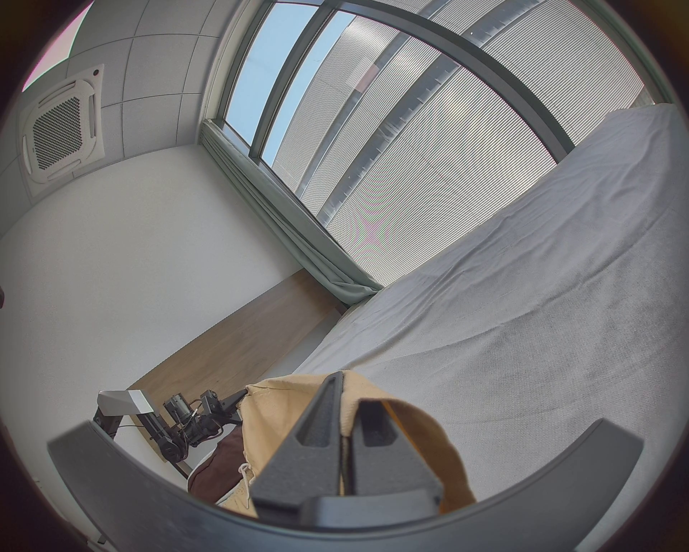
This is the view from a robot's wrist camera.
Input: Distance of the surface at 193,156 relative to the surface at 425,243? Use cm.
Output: 237.2 centimeters.
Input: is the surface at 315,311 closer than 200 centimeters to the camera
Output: Yes.
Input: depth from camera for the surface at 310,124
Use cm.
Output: 103.9 centimeters.
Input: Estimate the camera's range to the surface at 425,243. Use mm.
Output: 993 millimeters.
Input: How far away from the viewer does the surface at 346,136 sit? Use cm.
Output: 96.3 centimeters.
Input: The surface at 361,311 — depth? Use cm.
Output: 106.5 centimeters.
